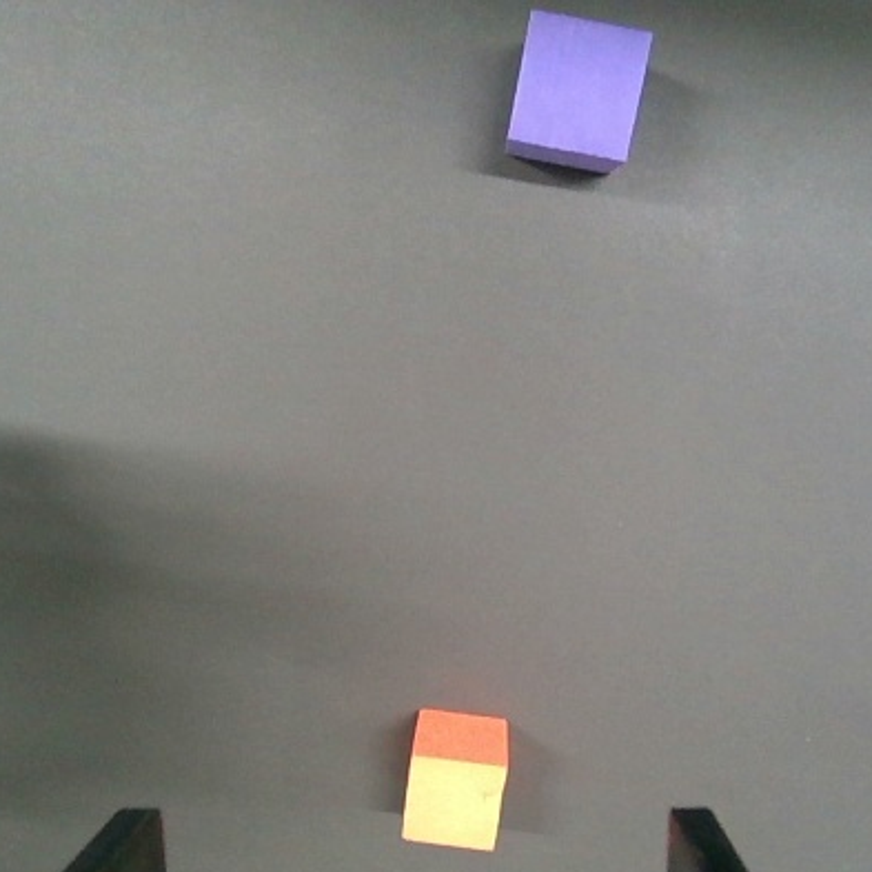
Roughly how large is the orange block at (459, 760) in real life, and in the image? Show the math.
Physical span ≈ 8.4 cm
Opposite edges: (448, 846), (466, 714)
Apparent span = √((466 − 448)² + (846 − 714)²) = 133 px
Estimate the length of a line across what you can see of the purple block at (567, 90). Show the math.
Physical span ≈ 5.9 cm
Opposite edges: (519, 81), (637, 104)
Apparent span = √((637 − 519)² + (104 − 81)²) = 120 px
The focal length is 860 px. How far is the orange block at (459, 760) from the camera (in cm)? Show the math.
Depth = focal length × physical span ÷ apparent span = 860 × 8.4 ÷ 133 = 54.3 cm
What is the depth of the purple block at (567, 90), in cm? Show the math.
Depth = focal length × physical span ÷ apparent span = 860 × 5.9 ÷ 120 = 42.3 cm
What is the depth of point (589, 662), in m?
0.570
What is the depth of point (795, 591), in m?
0.550
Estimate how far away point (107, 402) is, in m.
0.534
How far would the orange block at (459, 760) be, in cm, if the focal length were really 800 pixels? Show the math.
Depth = focal length × physical span ÷ apparent span = 800 × 8.4 ÷ 133 = 50.5 cm
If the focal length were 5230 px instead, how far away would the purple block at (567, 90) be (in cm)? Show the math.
Depth = focal length × physical span ÷ apparent span = 5230 × 5.9 ÷ 120 = 257.1 cm
